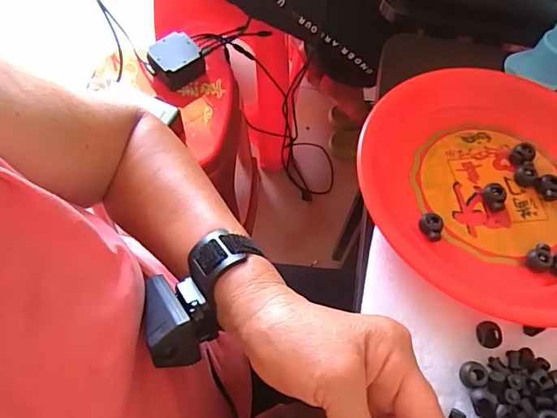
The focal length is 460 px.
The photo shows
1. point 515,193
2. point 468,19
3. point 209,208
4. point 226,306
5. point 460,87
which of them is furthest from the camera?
point 468,19

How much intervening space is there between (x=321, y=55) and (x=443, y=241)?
23.20 inches

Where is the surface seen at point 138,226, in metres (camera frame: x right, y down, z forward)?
(-0.106, 0.013, 0.346)

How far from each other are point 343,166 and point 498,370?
1.039m

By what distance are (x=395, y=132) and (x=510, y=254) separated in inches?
5.19

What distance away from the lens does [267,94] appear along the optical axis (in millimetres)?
1020

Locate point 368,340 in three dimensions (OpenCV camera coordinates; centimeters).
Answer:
(4.8, 7.0, 24.5)

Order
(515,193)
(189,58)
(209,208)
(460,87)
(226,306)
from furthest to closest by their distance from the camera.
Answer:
(189,58)
(460,87)
(515,193)
(209,208)
(226,306)

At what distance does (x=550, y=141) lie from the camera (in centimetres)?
39.7

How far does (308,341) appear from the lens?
244 mm

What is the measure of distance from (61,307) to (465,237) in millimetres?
285

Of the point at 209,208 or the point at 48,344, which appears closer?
the point at 48,344

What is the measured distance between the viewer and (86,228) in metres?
0.268

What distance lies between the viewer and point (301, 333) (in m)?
0.249

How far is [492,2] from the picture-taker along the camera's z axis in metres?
0.461

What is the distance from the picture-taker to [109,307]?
0.890 feet

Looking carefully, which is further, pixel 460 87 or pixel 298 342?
pixel 460 87

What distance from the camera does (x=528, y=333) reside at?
0.320 meters

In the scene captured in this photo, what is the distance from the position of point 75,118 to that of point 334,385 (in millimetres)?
241

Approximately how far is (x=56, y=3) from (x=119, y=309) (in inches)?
73.65

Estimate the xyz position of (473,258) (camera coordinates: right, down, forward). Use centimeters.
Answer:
(14.7, 3.7, 34.3)

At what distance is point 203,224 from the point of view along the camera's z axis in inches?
12.73

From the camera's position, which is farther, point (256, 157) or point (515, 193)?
point (256, 157)
